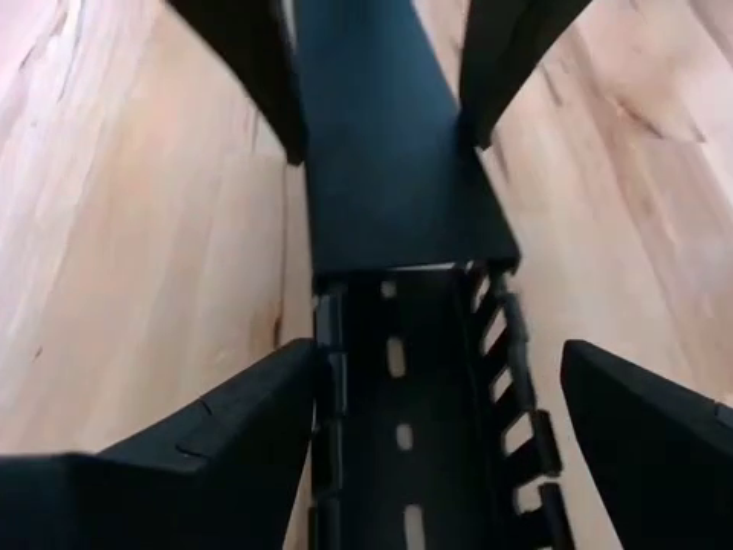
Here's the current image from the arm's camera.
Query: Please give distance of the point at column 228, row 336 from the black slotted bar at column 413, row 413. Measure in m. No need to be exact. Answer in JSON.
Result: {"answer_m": 0.06}
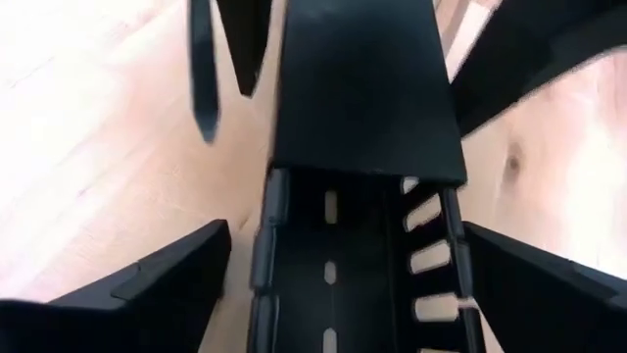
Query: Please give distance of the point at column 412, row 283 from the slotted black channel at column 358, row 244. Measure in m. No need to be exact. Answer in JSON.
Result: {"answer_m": 0.02}
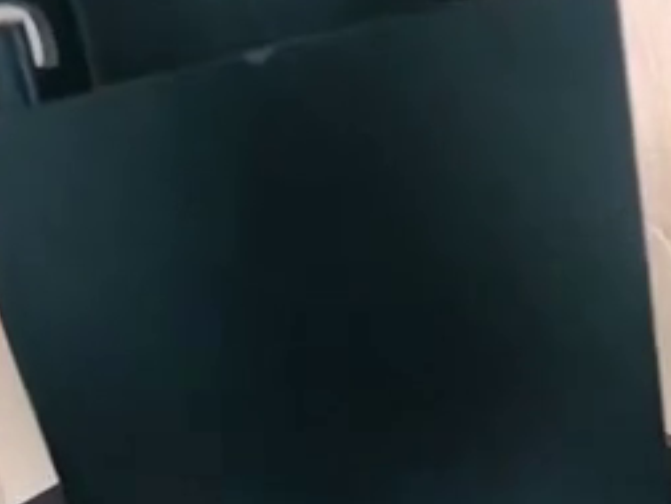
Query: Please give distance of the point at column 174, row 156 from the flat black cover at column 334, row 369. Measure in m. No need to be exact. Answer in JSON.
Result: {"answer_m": 0.02}
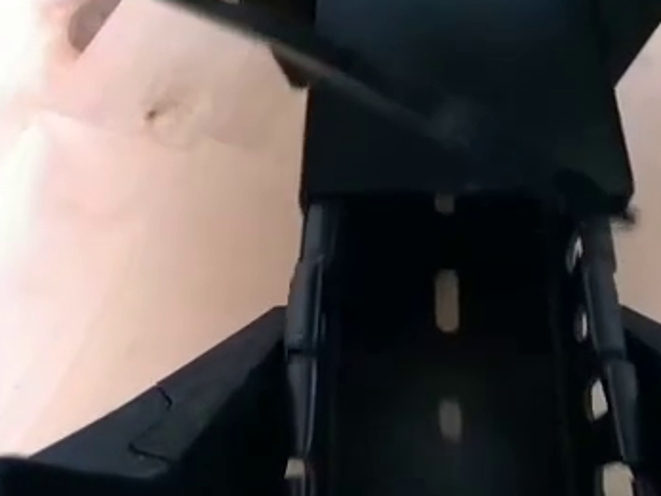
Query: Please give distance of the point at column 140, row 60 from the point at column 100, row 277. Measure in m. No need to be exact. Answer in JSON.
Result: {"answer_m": 0.06}
